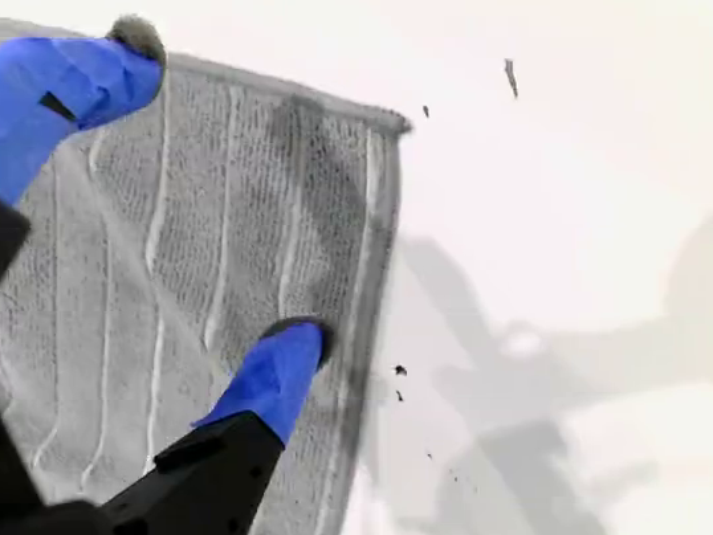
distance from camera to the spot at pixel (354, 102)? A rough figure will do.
17 centimeters, roughly.
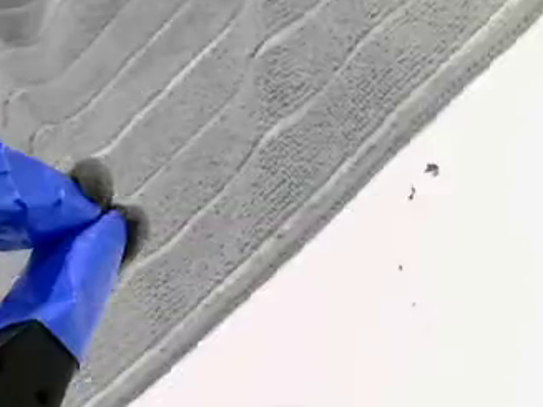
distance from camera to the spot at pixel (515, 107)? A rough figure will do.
20 centimeters, roughly.
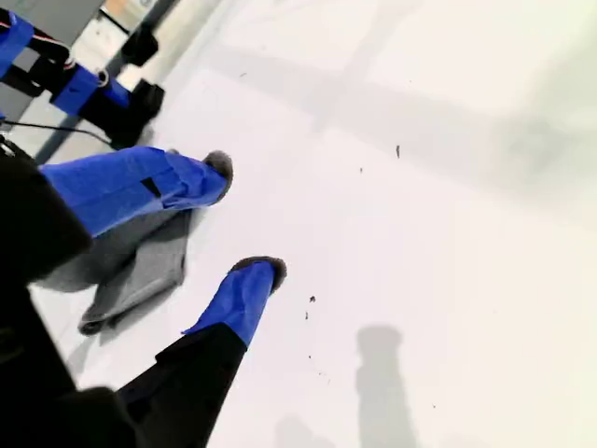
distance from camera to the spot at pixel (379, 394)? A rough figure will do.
17 centimeters, roughly.
